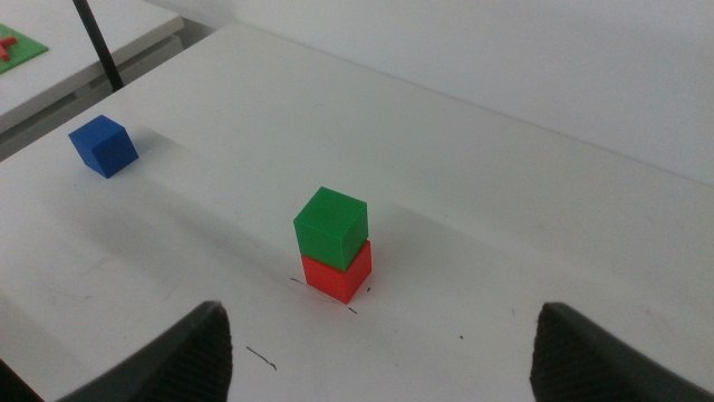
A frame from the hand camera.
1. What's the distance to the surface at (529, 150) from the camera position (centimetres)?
65.8 centimetres
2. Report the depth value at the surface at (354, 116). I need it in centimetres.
71.1 centimetres
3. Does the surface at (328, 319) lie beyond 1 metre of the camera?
no
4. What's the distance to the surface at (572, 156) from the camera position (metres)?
0.646 metres
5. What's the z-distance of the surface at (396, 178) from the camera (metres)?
0.630 metres
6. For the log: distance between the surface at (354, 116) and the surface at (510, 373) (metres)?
0.400 metres
